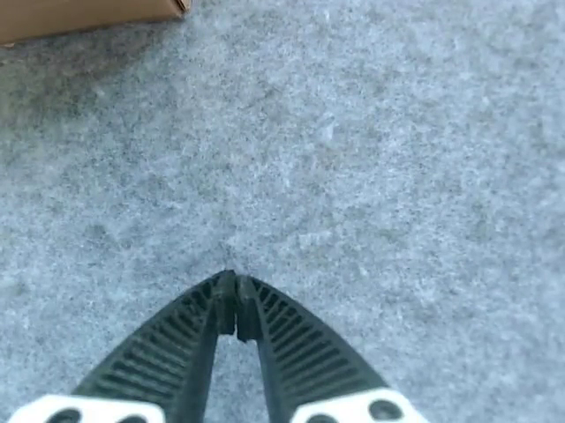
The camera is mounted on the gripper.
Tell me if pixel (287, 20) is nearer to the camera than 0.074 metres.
No.
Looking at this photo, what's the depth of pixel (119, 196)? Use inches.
5.9 inches.
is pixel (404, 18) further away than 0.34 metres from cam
No.
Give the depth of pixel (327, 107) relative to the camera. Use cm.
13.9 centimetres.
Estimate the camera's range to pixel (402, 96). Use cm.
13.4 centimetres.
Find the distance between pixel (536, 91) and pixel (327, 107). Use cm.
6.5 centimetres.
